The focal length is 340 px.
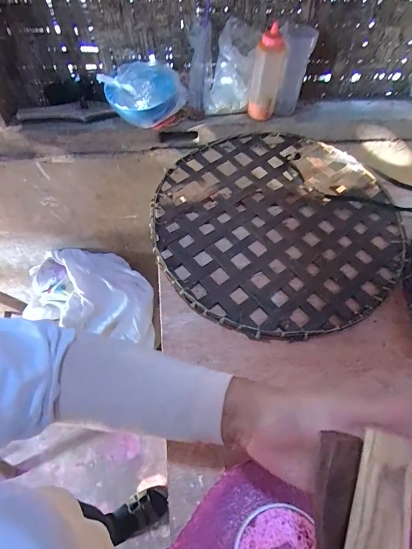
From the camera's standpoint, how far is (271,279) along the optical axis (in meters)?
0.476

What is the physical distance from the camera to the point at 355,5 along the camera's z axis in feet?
2.358

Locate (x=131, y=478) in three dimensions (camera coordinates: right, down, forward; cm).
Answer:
(-25.5, 69.9, 116.4)

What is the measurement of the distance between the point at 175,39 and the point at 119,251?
642 mm

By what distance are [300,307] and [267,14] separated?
661 millimetres

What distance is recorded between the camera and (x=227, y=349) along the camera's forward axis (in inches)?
16.88

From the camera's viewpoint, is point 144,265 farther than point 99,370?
Yes

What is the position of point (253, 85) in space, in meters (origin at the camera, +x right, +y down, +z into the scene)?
(0.108, -0.428, 0.770)

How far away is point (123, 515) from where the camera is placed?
1.067 m

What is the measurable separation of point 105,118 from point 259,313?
640 mm

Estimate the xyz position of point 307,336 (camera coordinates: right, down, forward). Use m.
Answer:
(0.126, 0.077, 0.425)

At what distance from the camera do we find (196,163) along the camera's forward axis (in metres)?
0.593

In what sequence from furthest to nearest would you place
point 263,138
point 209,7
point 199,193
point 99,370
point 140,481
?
point 140,481
point 209,7
point 263,138
point 199,193
point 99,370

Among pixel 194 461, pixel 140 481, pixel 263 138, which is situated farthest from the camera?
pixel 140 481

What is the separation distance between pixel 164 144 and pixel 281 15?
37.1 cm

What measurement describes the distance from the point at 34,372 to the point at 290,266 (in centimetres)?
35.1

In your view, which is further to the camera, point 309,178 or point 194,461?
point 309,178

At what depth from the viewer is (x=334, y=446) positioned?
0.673 ft

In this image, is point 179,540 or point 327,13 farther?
point 327,13

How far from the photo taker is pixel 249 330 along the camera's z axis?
1.403 ft

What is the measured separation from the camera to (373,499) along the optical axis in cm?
17.4

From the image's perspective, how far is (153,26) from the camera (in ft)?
2.475

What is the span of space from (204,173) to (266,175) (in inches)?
4.23
